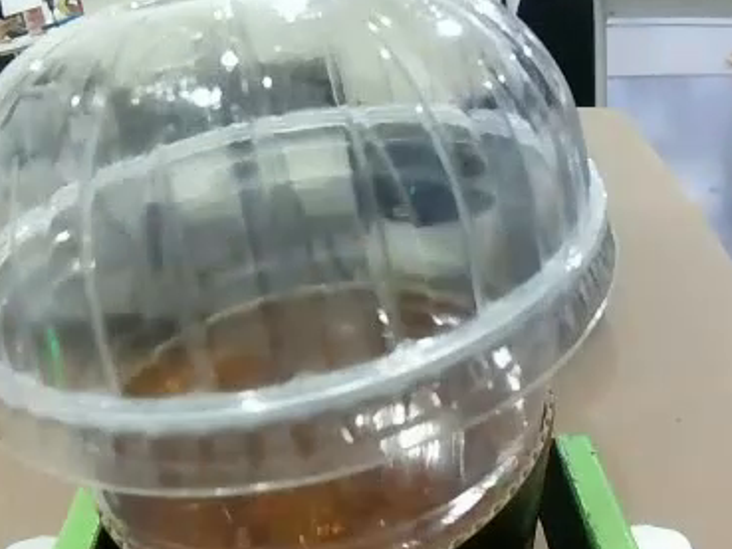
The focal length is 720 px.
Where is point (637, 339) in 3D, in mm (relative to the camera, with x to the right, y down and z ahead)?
(119, 29, 300)

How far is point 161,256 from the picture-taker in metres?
0.066

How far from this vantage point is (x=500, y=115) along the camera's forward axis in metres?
0.069

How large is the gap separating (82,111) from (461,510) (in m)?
0.063

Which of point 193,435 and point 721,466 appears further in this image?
point 721,466

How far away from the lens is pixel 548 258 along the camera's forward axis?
7.4 cm

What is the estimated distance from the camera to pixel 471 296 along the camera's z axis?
0.067 m

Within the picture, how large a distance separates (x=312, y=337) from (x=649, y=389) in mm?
245

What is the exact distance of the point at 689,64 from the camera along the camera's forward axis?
3.811 meters

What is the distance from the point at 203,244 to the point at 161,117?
0.041 ft

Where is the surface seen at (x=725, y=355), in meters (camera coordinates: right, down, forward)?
(0.154, 0.036, 0.281)

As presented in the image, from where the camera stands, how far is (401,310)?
63 millimetres

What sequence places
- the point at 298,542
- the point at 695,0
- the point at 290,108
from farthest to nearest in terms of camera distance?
the point at 695,0 → the point at 298,542 → the point at 290,108

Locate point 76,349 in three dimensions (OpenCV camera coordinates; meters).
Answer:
(-0.029, 0.008, 0.067)

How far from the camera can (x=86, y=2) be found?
0.413m

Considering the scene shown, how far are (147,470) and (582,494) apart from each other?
0.246ft

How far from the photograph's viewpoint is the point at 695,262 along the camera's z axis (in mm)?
347

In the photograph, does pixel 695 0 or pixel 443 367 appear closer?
pixel 443 367

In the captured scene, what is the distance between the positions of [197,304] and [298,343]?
1.1 centimetres

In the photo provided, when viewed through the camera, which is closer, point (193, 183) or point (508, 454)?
point (193, 183)

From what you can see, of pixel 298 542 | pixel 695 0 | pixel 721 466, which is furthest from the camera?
pixel 695 0

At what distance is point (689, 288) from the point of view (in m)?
0.329

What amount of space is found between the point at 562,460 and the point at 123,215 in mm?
88
